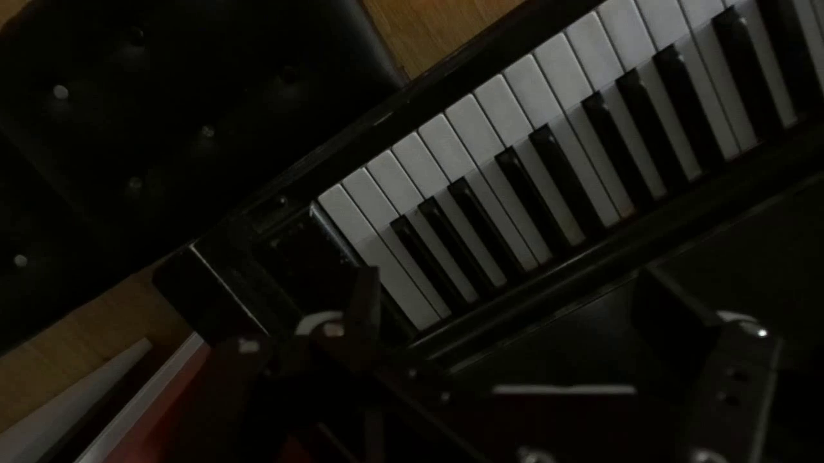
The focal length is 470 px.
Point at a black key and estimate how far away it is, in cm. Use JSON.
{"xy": [596, 108], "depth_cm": 33.3}
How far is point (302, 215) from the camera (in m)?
0.362
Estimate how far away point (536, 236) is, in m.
0.372
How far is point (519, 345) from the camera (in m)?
0.359
